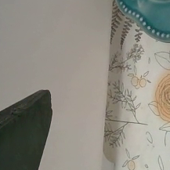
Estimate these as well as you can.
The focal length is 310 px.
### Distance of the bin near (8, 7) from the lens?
21.4 centimeters.

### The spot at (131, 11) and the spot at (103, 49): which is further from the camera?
The spot at (103, 49).

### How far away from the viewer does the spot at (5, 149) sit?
10.6 centimeters.

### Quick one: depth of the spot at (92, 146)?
26.9 centimeters.

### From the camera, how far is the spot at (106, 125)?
31.5 centimeters.

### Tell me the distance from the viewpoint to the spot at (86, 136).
26.5 centimeters.

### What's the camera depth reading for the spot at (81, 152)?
26.0 centimeters.

